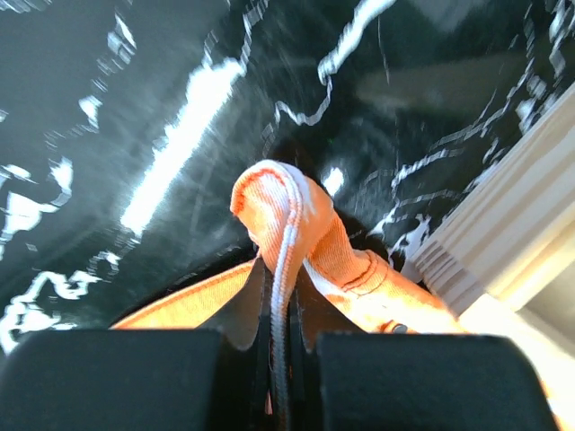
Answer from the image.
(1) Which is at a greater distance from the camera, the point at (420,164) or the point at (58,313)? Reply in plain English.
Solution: That's the point at (58,313).
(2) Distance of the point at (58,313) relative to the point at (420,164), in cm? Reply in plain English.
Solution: They're about 19.9 centimeters apart.
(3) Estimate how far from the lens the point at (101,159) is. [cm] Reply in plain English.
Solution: Roughly 15.7 centimeters.
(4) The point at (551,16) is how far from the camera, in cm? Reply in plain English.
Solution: 13.9 centimeters, roughly.
